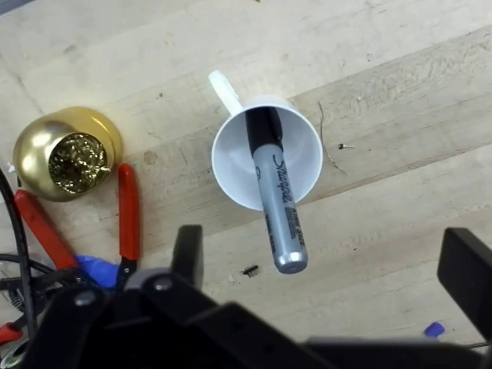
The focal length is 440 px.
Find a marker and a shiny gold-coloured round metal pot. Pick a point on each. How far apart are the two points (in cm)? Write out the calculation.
Marker: at (263, 119), depth ≈ 31.6 cm
Shiny gold-coloured round metal pot: at (73, 122), depth ≈ 32.2 cm
Gap across the image ≈ 13.8 cm
Depth gap = 32.2 - 31.6 = 0.6 cm
Total distance = sqrt(gap across the image^2 + depth gap^2) = sqrt(13.8^2 + 0.6^2) = 13.8 cm
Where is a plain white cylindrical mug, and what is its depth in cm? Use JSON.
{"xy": [233, 167], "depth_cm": 31.9}
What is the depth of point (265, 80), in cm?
35.3
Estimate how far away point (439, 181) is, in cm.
37.7
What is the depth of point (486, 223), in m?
0.389
